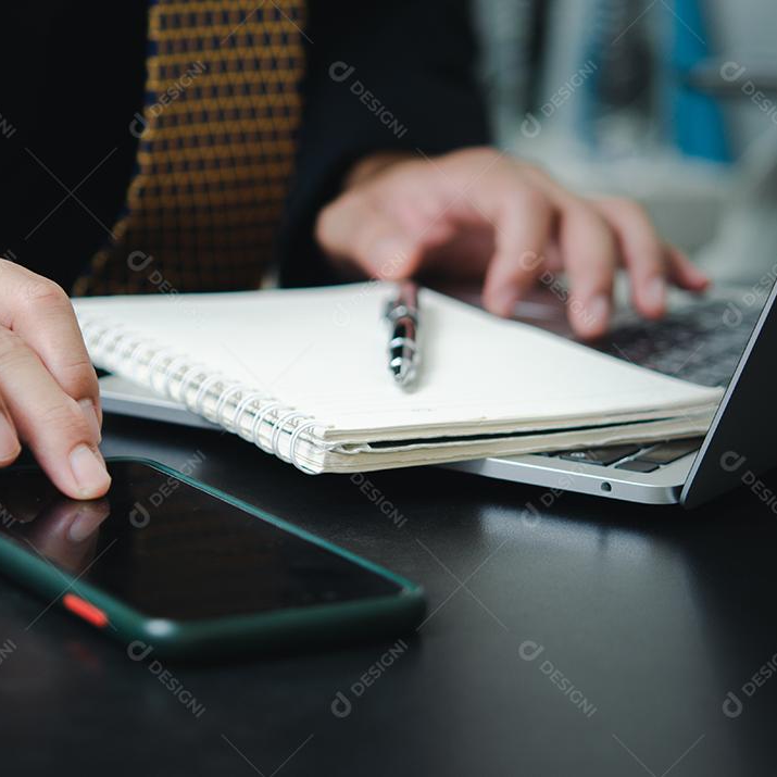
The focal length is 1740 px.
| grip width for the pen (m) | 0.010 |
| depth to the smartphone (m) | 0.476 |
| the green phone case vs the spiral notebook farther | spiral notebook |
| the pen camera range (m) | 0.646 |
